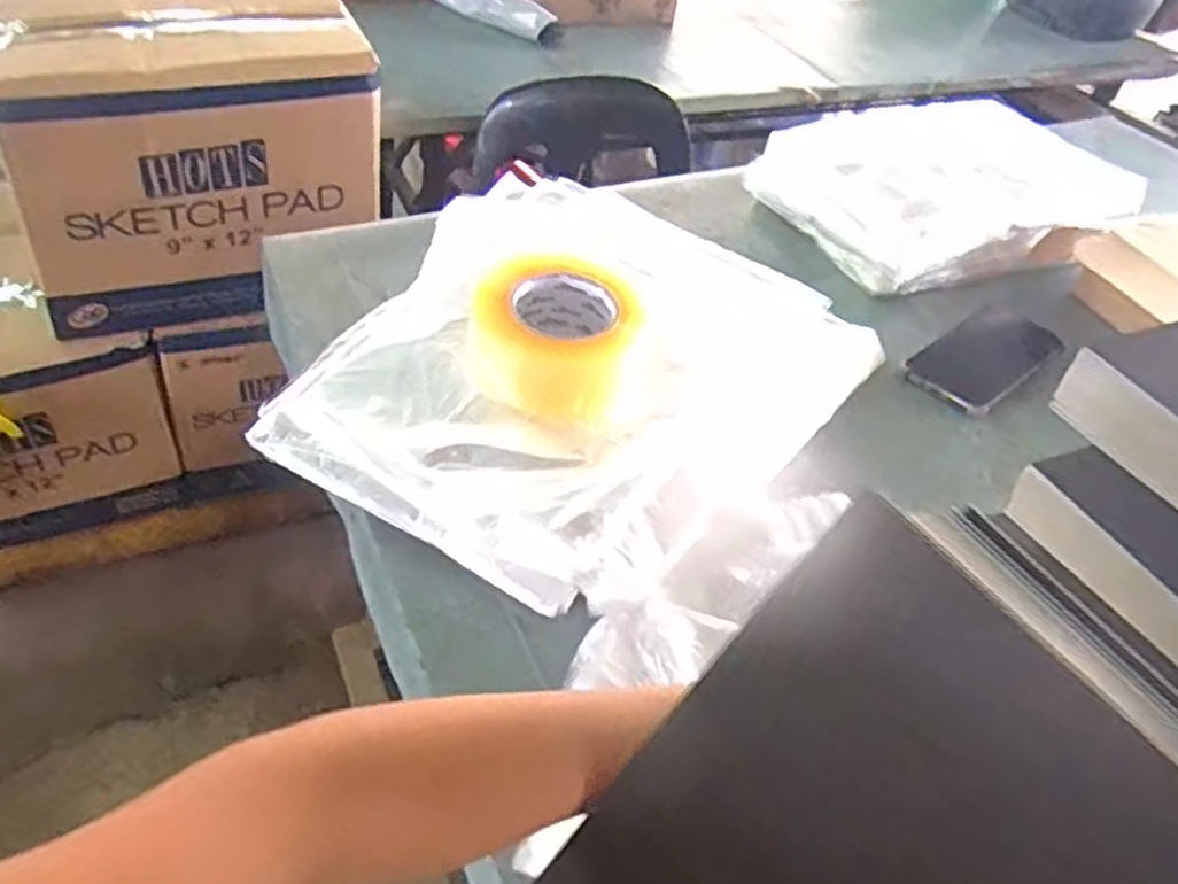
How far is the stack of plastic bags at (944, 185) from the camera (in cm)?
94.9
